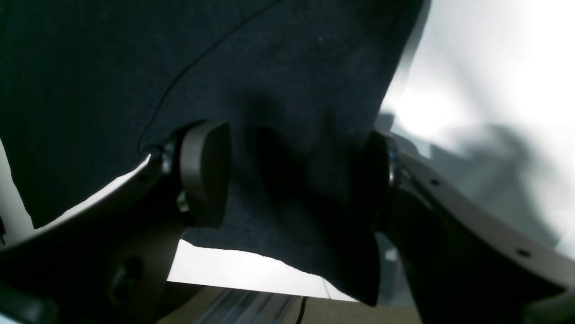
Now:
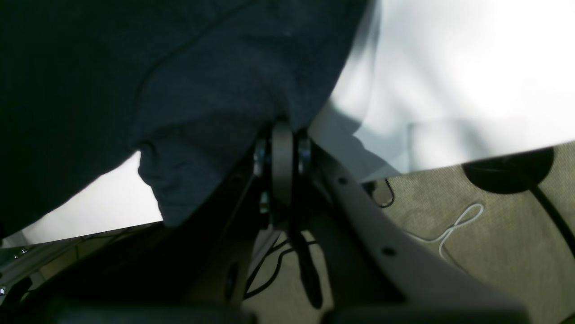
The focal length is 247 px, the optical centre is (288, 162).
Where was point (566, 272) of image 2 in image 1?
out of view
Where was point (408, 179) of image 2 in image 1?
hidden
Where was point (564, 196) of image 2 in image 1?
out of view
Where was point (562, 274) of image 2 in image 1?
out of view
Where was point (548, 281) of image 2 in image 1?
out of view
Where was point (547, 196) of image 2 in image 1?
out of view
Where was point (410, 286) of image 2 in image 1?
on the gripper
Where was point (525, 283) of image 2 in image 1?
out of view
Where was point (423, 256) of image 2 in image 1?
on the gripper
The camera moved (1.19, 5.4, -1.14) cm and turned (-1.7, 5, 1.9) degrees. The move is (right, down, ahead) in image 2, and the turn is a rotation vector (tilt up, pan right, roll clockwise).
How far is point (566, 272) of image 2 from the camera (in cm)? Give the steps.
Same point in image 1: out of view, so can't triangulate
Depth ≈ 76.0 cm
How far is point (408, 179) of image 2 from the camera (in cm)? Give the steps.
Same point in image 1: hidden, so can't triangulate
Depth ≈ 84.7 cm
